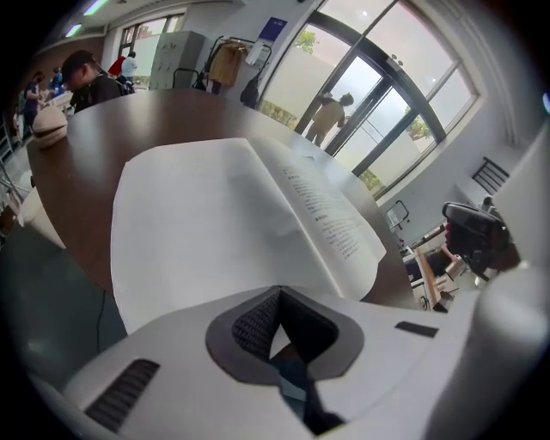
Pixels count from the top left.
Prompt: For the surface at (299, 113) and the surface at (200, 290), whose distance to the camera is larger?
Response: The surface at (299, 113).

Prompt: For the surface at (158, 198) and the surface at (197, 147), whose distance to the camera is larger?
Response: The surface at (197, 147).

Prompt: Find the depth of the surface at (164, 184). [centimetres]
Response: 11.7 cm.

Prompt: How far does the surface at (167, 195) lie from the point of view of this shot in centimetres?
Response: 11.4 cm.

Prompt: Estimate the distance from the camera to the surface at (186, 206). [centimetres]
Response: 11.9 cm.

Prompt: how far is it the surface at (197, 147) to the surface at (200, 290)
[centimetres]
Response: 19.9 cm.

